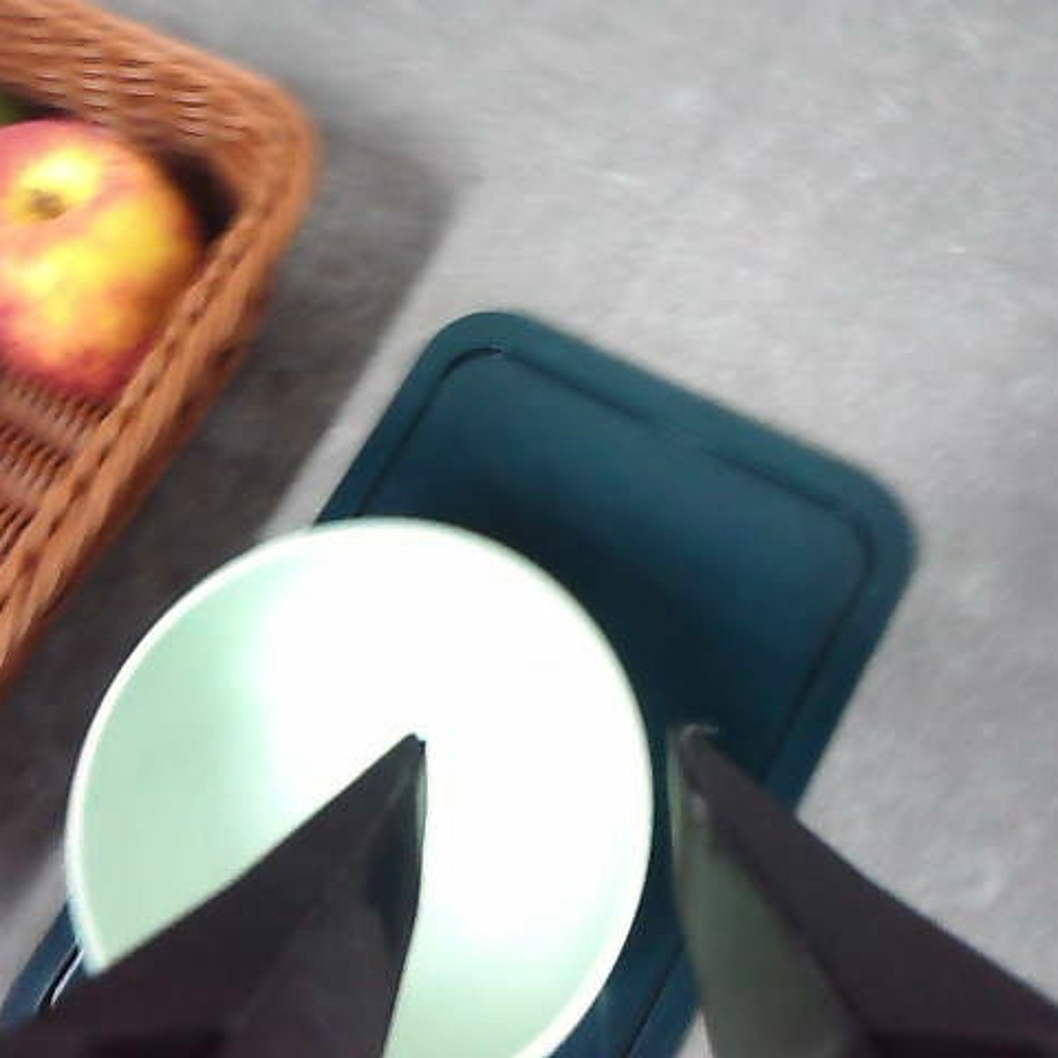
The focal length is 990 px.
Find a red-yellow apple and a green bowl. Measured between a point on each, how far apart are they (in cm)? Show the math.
Red-yellow apple: pixel (62, 236), depth ≈ 26.0 cm
Green bowl: pixel (351, 638), depth ≈ 25.8 cm
Difference in the image plane ≈ 12.8 cm
Depth difference = 26.0 - 25.8 = 0.2 cm
Distance = √(difference in the image plane² + depth difference²) = √(12.8² + 0.2²) = 12.8 cm
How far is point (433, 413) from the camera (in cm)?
31.2
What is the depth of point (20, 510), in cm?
31.3
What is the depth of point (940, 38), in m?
0.334
